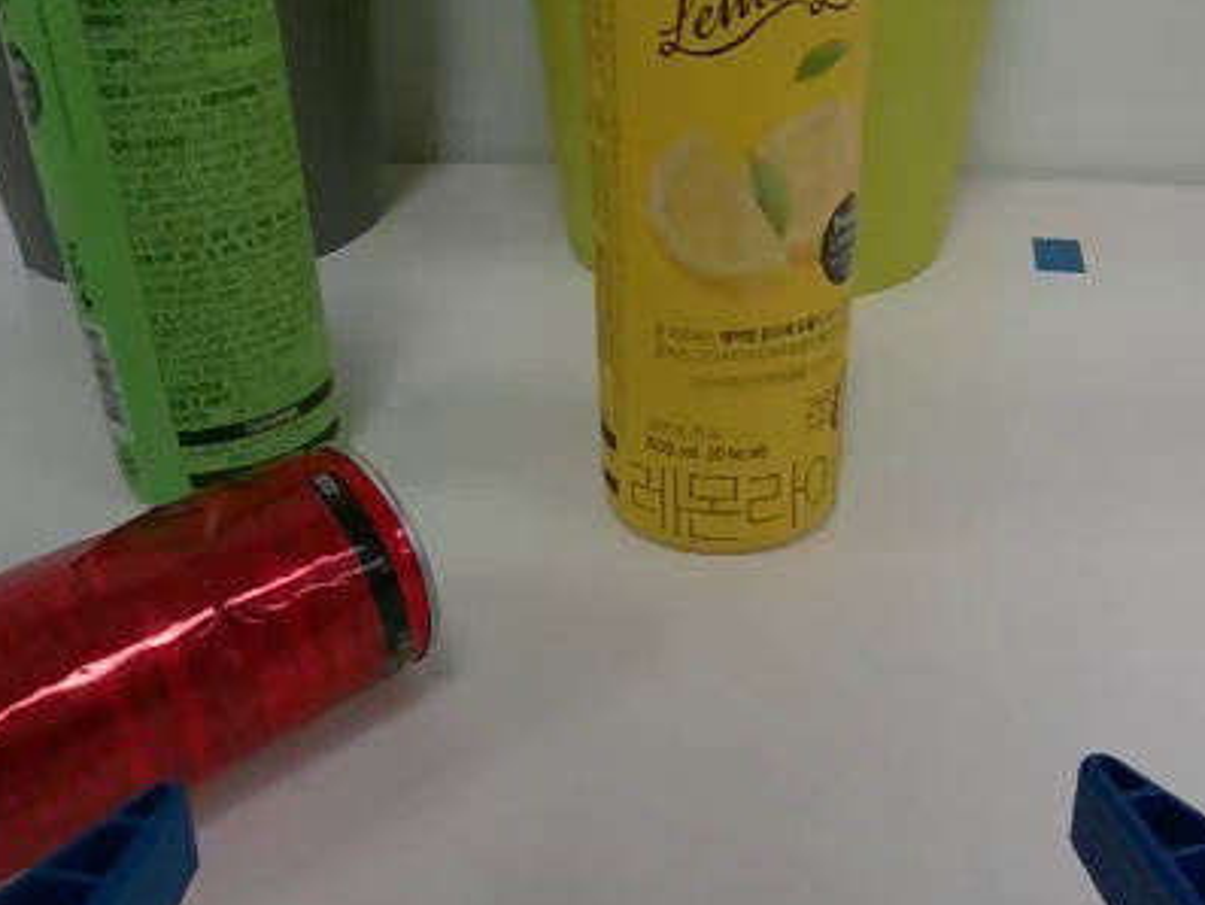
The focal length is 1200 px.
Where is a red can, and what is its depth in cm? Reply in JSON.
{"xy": [25, 715], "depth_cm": 19.5}
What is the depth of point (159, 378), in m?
0.30
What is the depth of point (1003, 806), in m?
0.23
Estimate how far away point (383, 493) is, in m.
0.24
